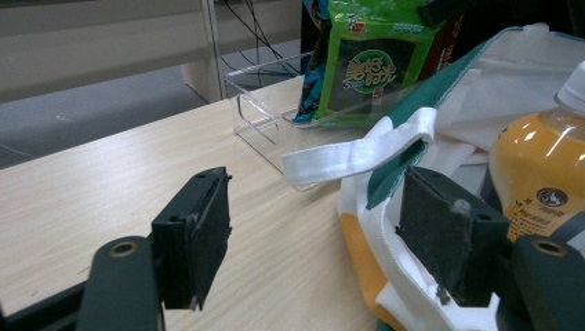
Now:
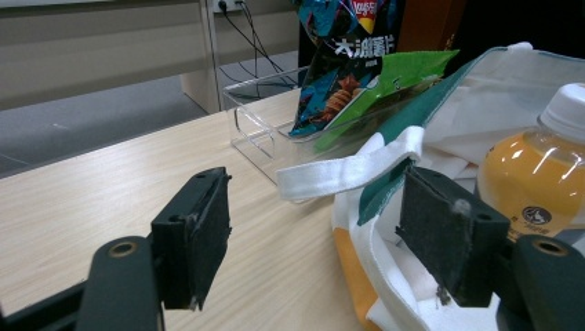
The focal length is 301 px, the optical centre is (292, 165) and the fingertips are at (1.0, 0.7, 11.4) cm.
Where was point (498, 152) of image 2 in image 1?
[511, 133]
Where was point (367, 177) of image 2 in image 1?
[377, 160]
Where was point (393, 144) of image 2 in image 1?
[404, 126]
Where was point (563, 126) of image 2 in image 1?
[583, 103]
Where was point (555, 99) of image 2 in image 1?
[574, 76]
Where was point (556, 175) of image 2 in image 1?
[574, 155]
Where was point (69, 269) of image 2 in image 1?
[75, 257]
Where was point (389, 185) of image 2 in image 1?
[401, 167]
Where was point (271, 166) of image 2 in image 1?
[275, 153]
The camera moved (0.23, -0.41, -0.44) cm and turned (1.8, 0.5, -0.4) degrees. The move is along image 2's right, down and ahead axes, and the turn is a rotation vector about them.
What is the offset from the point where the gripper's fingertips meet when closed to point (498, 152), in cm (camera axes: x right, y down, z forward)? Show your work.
Same point in image 1: (511, 133)
Lens distortion: small
Corrected for the turn = (511, 133) rotated by (-1.8, -0.5, 0.4) degrees = (507, 144)
Parallax in x = 507 - 498 = 9 px, too small to triangulate
Depth by eye: about 16.9 cm
Right of the camera: about 11.7 cm
Down from the camera: about -0.8 cm
From the fingertips = (right, down, depth) - fingertips = (11.7, -0.8, 16.9) - (1.0, 0.7, 11.4) = (10.7, -1.5, 5.5) cm
Between the fingers? no
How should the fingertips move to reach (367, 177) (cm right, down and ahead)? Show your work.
Same point in image 1: (377, 160)
Lens distortion: small
Corrected for the turn = (377, 160) rotated by (-1.8, -0.5, 0.4) degrees = (374, 170)
Parallax in x = 374 - 367 = 7 px, too small to triangulate
Depth by eye: about 18.2 cm
Right of the camera = (x - centre x) * depth / focal length = (367 - 292) * 18.2 / 301 = 4.5 cm
Down from the camera = (y - centre y) * depth / focal length = (177 - 165) * 18.2 / 301 = 0.7 cm
From the fingertips = (right, down, depth) - fingertips = (4.5, 0.7, 18.2) - (1.0, 0.7, 11.4) = (3.5, 0.0, 6.8) cm
Between the fingers? no
